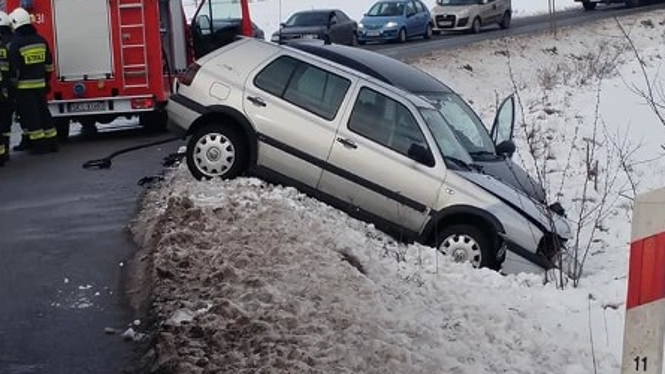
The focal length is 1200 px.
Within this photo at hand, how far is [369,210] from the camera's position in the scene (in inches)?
463

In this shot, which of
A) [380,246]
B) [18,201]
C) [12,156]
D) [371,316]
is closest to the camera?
[371,316]

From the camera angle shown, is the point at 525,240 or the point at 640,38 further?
the point at 640,38

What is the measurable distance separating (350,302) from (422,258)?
8.58 ft

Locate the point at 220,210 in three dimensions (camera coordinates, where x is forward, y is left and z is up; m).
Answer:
(10.66, 1.00, -0.21)

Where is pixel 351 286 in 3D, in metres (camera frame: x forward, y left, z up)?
(8.36, -0.13, -0.69)

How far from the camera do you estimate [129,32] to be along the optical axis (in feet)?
63.2

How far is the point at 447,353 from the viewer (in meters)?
7.28

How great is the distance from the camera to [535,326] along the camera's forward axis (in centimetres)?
836

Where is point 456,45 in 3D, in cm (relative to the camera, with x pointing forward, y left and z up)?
(3622, -374, 426)

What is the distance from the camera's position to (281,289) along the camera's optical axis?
26.6 feet

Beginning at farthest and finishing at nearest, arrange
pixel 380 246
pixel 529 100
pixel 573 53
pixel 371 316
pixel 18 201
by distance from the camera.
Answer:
pixel 573 53
pixel 529 100
pixel 18 201
pixel 380 246
pixel 371 316

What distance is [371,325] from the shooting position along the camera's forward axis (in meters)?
7.48

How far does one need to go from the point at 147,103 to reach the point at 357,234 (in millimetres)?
9107

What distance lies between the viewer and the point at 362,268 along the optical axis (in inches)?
370

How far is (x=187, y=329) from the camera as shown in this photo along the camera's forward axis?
749 centimetres

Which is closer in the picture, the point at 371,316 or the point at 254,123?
the point at 371,316

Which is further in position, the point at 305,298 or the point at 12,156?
the point at 12,156

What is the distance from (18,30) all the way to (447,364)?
1155 centimetres

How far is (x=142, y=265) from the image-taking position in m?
9.89

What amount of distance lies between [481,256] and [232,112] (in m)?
3.06

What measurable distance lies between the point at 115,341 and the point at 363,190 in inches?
172

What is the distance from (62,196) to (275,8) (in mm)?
66840
